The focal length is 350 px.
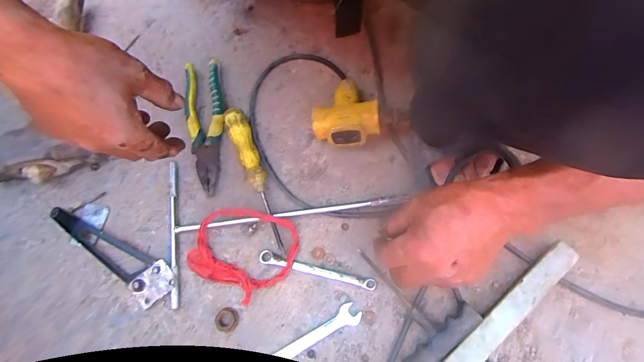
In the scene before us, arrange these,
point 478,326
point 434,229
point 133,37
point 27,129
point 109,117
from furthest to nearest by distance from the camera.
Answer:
1. point 133,37
2. point 27,129
3. point 478,326
4. point 434,229
5. point 109,117

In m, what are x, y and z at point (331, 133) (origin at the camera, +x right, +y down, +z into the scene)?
(0.012, -0.058, 0.426)

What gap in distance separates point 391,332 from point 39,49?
0.402 meters

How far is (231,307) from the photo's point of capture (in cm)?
40.1

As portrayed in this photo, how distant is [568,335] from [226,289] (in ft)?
1.271

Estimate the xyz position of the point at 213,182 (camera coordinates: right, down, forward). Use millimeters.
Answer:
(-137, 2, 438)

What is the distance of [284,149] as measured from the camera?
46.5 cm

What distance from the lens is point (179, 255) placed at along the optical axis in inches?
16.56

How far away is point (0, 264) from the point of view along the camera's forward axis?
0.429 metres

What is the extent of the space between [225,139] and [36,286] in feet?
0.932

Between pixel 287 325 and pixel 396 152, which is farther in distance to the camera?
pixel 396 152

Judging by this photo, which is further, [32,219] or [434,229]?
[32,219]

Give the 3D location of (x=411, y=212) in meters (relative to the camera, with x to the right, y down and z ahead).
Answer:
(0.085, 0.030, 0.329)

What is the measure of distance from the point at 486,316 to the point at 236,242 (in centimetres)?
29.4

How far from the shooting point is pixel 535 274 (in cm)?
38.7

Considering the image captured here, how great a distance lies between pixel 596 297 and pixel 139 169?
57.3 cm

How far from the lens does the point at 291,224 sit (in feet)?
1.395

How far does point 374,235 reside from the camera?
42.2cm

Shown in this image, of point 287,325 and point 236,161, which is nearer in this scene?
point 287,325

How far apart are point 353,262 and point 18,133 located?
1.409 ft

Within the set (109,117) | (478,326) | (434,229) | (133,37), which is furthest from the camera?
(133,37)

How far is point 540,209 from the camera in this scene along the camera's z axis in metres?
0.288

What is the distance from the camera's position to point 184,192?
44.6cm
